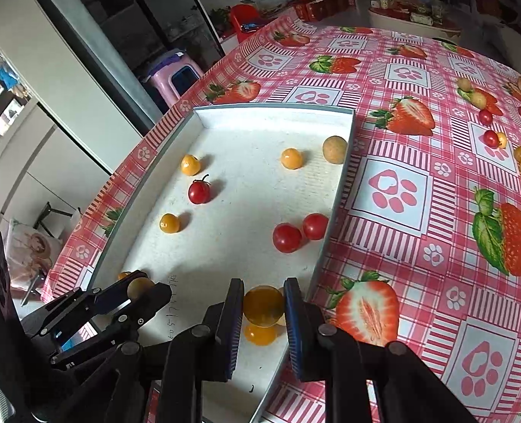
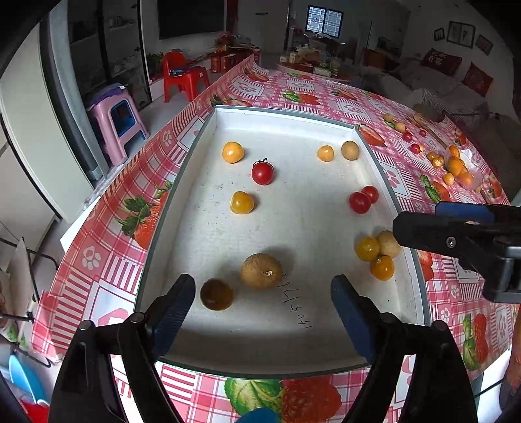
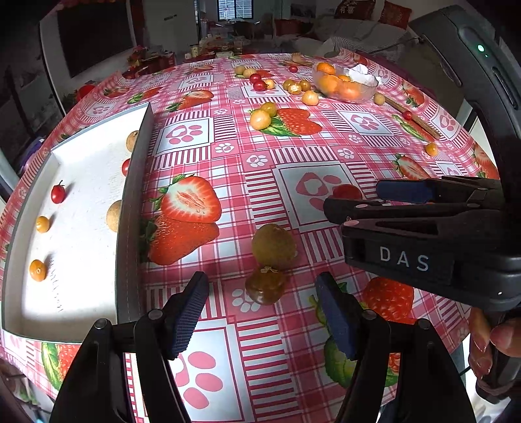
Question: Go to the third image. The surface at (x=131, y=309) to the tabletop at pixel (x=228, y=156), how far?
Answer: Approximately 15.8 centimetres.

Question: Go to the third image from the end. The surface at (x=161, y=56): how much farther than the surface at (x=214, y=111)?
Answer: Roughly 88.1 centimetres farther from the camera.

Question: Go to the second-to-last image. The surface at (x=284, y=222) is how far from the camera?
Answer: Roughly 17.9 centimetres.

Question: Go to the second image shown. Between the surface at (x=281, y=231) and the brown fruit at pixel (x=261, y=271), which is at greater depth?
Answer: Probably the surface at (x=281, y=231).

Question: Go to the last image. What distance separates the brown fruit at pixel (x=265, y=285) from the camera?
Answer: 10.5 centimetres from the camera.

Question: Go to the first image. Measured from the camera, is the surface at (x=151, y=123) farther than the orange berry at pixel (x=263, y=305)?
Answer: yes

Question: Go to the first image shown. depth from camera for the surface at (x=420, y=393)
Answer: Looks like 4.1 centimetres.

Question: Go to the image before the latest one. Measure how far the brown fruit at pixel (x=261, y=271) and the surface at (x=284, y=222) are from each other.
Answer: About 6.4 centimetres, straight-line.

